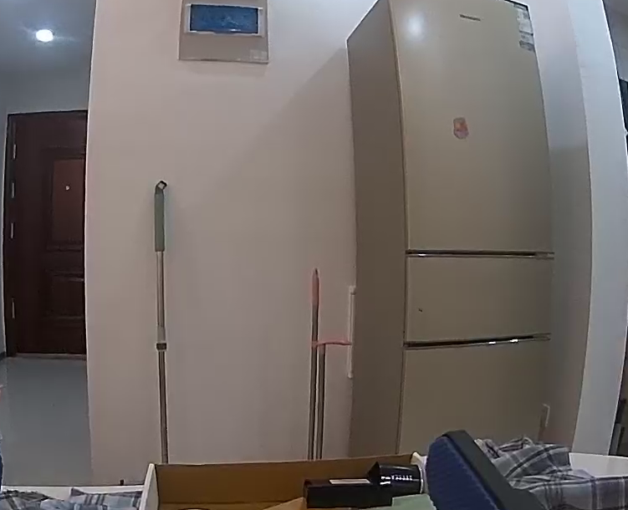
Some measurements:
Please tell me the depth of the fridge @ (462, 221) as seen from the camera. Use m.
It's about 1.40 m away.
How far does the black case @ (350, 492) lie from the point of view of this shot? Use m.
Close to 0.36 m.
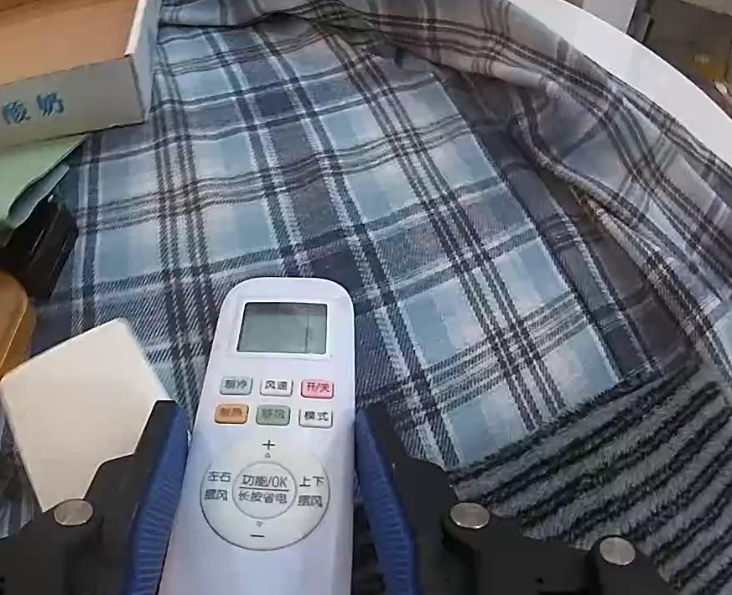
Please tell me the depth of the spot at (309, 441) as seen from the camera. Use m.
It's about 0.12 m away.
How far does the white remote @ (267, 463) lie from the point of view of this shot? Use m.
Close to 0.11 m.
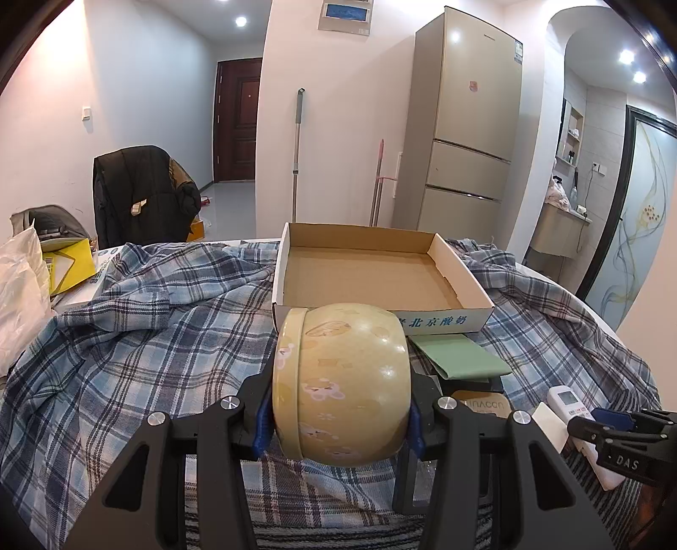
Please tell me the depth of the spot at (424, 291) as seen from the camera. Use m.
It's about 0.33 m away.
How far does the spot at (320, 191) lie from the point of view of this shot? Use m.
Close to 1.61 m.
